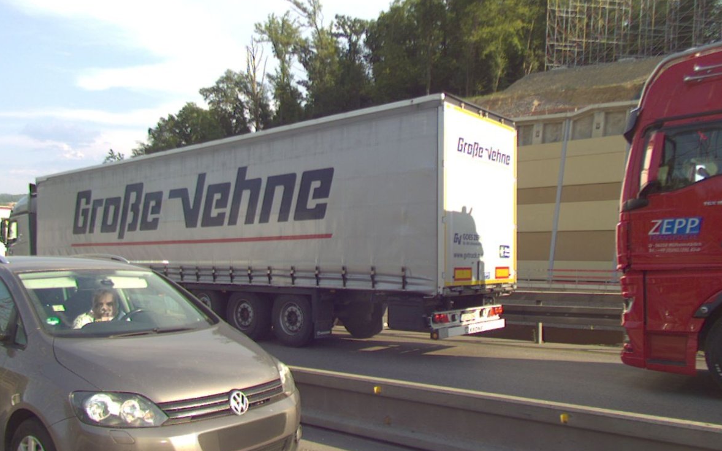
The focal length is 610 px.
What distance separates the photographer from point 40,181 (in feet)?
56.2

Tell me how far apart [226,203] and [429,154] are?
4651mm

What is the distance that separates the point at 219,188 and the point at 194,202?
2.82 feet

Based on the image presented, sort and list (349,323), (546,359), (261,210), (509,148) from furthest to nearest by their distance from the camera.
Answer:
1. (349,323)
2. (261,210)
3. (509,148)
4. (546,359)

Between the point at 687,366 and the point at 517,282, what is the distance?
419 centimetres

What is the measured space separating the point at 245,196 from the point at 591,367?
672cm

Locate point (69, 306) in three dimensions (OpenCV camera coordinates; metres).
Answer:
(-2.94, 0.79, 5.94)

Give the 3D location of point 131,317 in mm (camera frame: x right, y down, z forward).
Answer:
(-1994, 774, 5137)

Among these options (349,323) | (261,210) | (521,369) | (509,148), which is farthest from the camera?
(349,323)

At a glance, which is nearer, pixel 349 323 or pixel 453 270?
pixel 453 270

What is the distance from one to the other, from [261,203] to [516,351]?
5.30m

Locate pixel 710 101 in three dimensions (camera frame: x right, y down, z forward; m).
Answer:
(3.73, -1.28, 6.99)

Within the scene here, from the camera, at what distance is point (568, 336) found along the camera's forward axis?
40.0ft

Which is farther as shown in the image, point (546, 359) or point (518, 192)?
point (518, 192)

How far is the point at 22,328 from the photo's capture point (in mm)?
5453

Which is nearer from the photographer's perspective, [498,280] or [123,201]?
[498,280]

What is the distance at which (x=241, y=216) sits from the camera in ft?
38.6

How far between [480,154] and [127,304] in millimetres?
6334

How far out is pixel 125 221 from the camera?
46.9 feet

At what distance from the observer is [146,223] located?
13.7 m

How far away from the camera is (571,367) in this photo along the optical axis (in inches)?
348

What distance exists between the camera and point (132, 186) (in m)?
14.1

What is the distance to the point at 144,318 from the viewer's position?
16.9 ft
